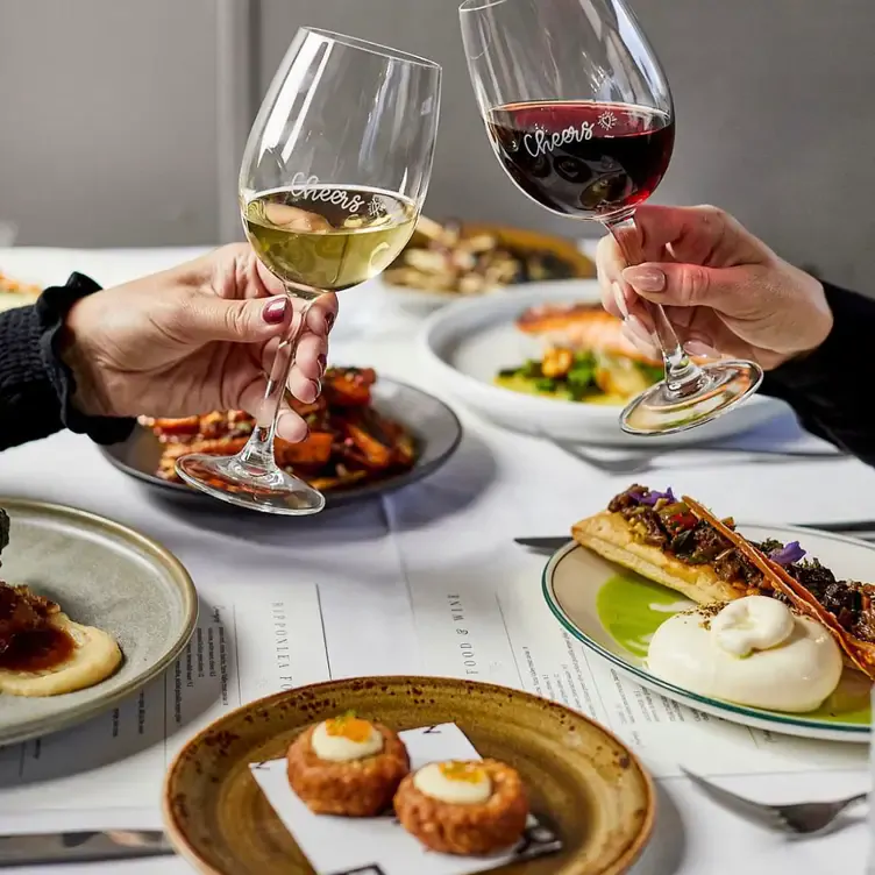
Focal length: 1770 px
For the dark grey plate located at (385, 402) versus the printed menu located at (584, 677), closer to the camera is the printed menu.
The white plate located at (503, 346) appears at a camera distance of 132 centimetres.
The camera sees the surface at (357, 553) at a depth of 97 centimetres.
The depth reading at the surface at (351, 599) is 92 centimetres.
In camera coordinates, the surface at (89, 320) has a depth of 101 centimetres.
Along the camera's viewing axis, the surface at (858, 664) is 83 centimetres out.
